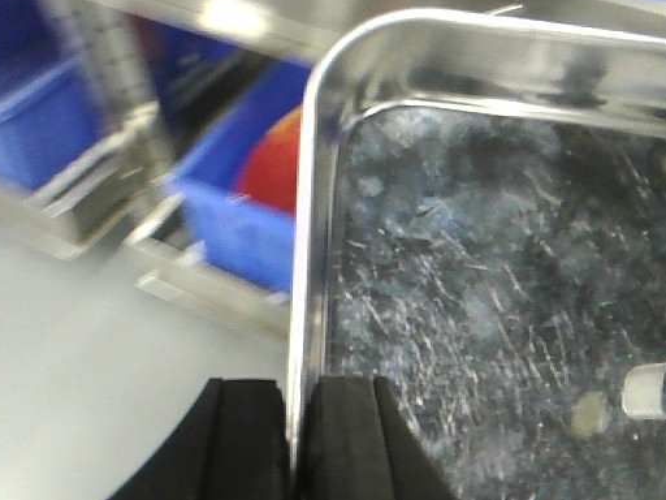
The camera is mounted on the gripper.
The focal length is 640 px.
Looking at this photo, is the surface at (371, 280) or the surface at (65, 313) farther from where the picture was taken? The surface at (65, 313) is deeper.
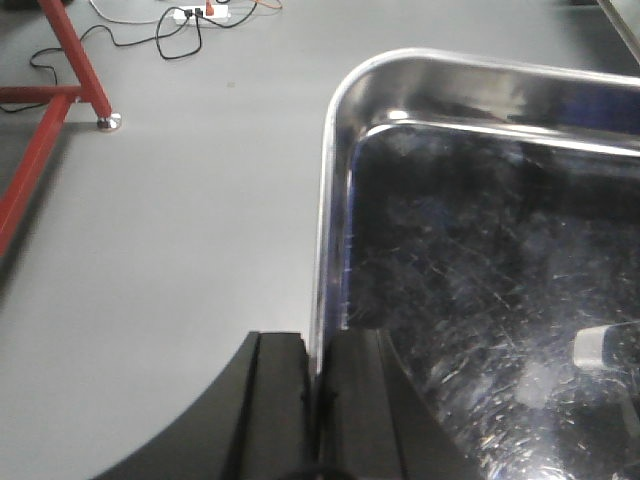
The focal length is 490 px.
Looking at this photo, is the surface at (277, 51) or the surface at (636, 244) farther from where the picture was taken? The surface at (277, 51) is deeper.
